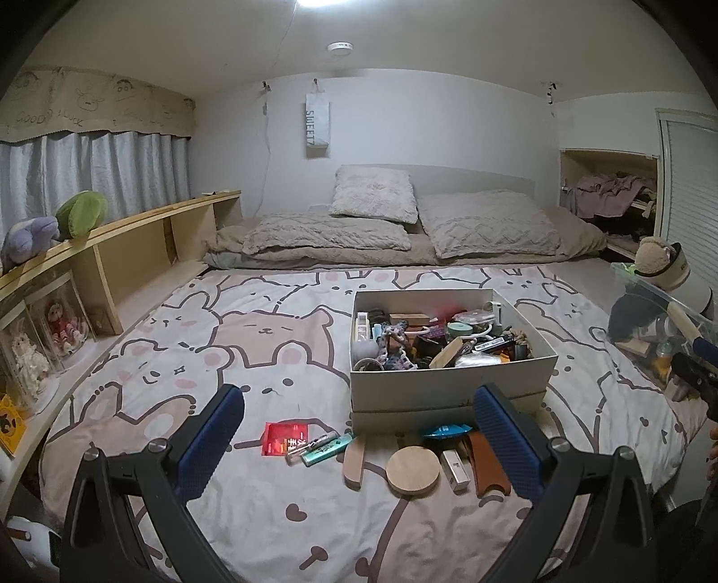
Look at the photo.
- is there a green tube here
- Yes.
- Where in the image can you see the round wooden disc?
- (413, 469)
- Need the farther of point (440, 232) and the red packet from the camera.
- Point (440, 232) lies farther out.
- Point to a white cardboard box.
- (449, 381)
